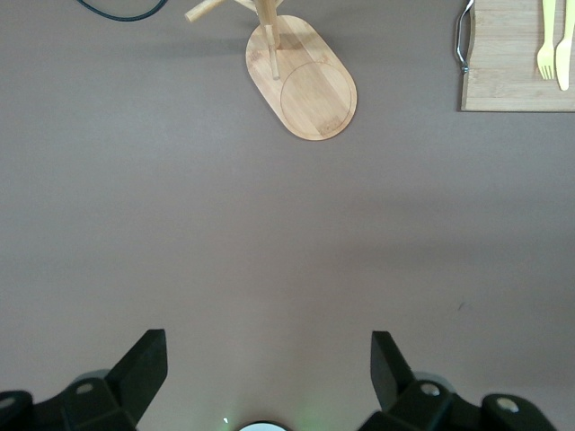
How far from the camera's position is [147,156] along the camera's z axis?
2.020 ft

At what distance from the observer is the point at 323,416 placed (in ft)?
2.31

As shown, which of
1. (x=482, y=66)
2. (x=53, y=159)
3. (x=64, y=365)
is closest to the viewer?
(x=482, y=66)

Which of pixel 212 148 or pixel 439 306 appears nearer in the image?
pixel 212 148

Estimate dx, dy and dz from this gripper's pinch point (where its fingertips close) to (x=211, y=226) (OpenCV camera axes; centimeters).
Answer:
(-13.4, -4.9, 47.2)

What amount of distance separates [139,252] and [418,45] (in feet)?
2.01

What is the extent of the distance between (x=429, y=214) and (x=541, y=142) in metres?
0.23

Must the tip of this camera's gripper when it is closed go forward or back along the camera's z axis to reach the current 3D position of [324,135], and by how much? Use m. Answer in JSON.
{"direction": "forward", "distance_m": 0.433}

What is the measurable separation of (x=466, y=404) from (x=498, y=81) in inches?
24.44

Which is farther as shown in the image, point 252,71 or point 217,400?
point 217,400

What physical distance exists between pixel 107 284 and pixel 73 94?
34.6cm

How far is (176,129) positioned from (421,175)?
44.0cm

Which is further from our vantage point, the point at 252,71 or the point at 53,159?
the point at 53,159

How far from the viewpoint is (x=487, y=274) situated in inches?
25.52

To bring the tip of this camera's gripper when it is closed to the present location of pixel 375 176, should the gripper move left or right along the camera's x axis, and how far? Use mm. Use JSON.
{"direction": "right", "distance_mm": 161}

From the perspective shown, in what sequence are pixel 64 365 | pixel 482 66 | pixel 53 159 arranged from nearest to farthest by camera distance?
pixel 482 66, pixel 53 159, pixel 64 365

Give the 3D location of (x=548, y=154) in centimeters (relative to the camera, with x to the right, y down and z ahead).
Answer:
(45.6, -11.4, 60.9)

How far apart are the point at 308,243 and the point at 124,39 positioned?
1.548ft

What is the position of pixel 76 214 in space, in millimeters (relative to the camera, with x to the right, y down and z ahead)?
(-392, -10, 634)

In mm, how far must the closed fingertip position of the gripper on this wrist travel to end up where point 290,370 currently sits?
573

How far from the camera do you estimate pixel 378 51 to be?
1.910ft

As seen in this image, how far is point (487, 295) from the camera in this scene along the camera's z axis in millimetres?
656

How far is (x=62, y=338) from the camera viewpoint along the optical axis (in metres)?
0.68

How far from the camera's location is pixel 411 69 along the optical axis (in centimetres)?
58.7

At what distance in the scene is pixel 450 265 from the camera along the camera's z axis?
64.6 cm

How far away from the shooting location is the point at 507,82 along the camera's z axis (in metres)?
0.57

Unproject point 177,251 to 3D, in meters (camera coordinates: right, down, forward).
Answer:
(-0.210, 0.060, 0.646)
